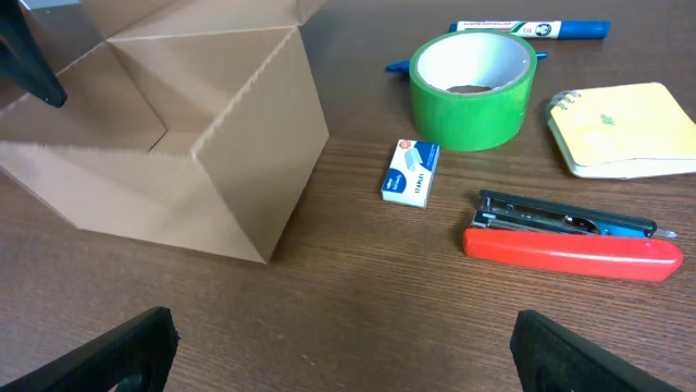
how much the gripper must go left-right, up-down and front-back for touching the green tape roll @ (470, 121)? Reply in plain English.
Your fingertips get to the green tape roll if you move the hand 3.5 inches to the right, 0.6 inches up and 7.1 inches forward.
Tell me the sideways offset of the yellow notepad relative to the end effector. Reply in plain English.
Seen from the wrist camera, the yellow notepad is offset from the fingertips by 7.4 inches to the right.
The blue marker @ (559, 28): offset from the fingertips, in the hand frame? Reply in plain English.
For the jaws to reach the blue marker @ (559, 28), they need to travel 7.8 inches to the right, 3.0 inches up and 11.4 inches forward.
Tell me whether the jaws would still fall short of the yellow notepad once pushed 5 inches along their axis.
Yep
